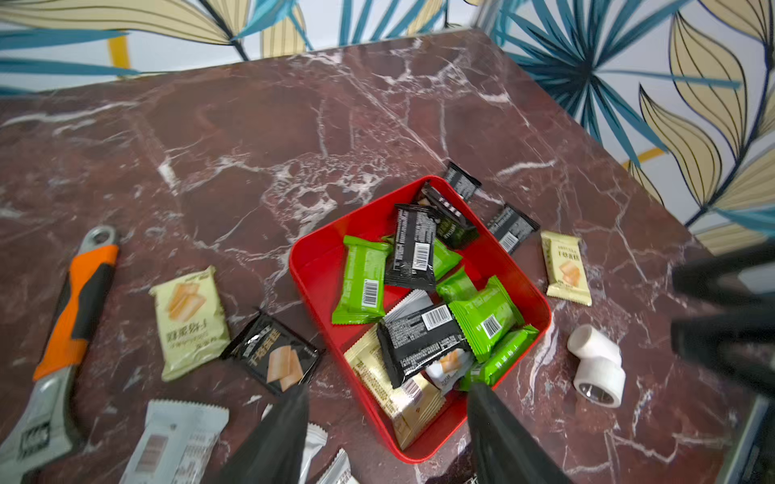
Question: Scanning the image like a line of English text, which would you come to first, the white pipe elbow @ <598, 364> or the orange-handled wrench @ <75, 302>?
Answer: the orange-handled wrench

Question: Rotate the picture so its left edge becomes the top. Is the white pipe elbow @ <598, 364> now below or above the orange-handled wrench @ <75, 302>?
Answer: below

